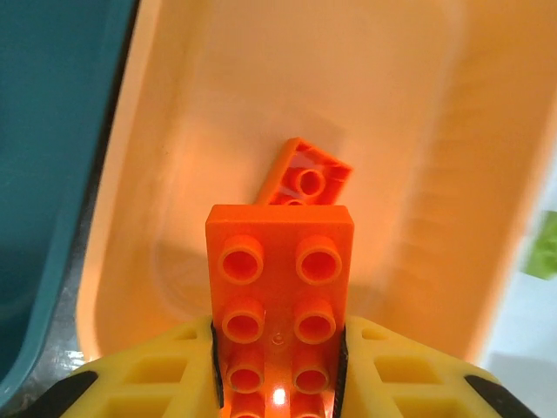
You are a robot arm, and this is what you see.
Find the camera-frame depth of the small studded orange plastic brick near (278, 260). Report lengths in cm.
approx. 7.4 cm
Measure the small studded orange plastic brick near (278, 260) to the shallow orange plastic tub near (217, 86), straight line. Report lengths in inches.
approx. 4.7 in
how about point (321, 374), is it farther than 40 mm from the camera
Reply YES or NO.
YES
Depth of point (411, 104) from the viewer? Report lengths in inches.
approx. 7.5 in
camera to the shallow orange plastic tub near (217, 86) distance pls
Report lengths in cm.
approx. 16.6 cm
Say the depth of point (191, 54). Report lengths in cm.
approx. 15.7 cm
